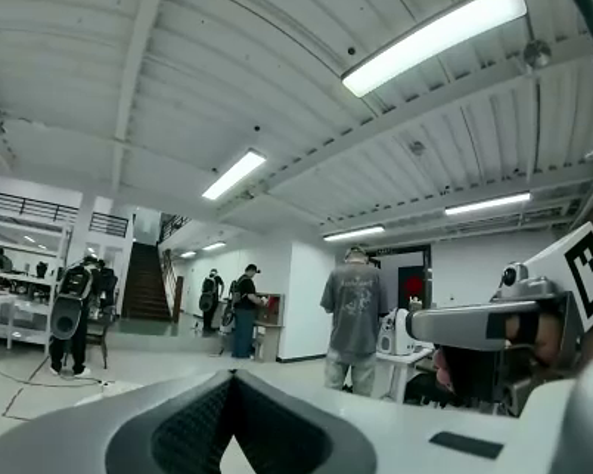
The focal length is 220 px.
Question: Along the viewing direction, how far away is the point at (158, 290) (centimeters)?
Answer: 494.3 cm

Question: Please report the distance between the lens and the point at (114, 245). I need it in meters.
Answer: 5.784 m

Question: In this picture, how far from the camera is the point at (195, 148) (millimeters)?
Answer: 2465 mm

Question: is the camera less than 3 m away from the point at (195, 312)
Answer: No

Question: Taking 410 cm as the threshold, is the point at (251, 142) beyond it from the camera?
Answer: No

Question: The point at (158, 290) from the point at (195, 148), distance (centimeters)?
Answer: 426.2 cm

